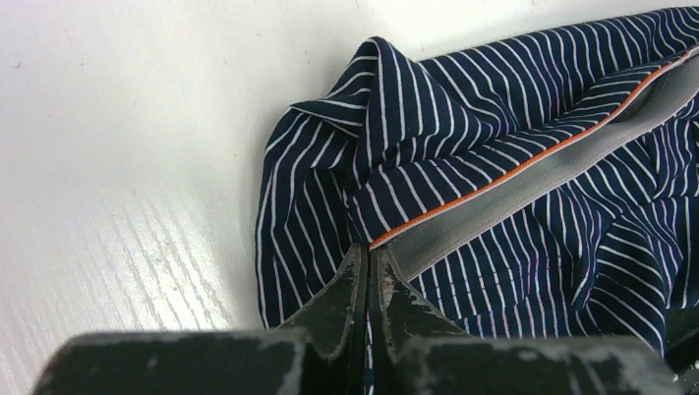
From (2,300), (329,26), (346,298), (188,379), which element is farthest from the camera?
(329,26)

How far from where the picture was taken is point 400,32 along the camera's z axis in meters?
0.185

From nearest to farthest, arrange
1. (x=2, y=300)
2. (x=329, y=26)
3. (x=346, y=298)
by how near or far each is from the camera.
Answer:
(x=346, y=298) < (x=2, y=300) < (x=329, y=26)

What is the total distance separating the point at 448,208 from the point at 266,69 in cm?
9.1

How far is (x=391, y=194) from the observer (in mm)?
147

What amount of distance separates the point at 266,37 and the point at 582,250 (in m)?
0.161

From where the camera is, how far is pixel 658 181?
0.635 ft

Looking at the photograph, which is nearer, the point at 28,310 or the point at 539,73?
the point at 28,310

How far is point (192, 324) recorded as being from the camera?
6.23 inches

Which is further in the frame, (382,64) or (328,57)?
(328,57)

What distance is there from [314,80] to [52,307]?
124 mm

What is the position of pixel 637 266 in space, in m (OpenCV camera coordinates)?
(0.128, 0.031, 0.179)

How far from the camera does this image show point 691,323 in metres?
0.206

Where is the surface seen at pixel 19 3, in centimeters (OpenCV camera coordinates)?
(-11.5, -6.8, 15.5)

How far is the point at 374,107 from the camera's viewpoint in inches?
5.97

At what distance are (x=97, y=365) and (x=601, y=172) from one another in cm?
20.8

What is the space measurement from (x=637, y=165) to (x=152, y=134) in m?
0.211

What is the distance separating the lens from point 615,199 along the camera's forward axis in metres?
0.191

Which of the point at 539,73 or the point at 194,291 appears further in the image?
the point at 539,73

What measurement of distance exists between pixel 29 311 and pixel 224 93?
0.329 ft

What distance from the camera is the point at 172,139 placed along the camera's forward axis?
162 millimetres

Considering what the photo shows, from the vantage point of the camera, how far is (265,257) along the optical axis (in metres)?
0.159

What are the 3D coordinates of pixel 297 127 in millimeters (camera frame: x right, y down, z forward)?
(-19, -26, 161)
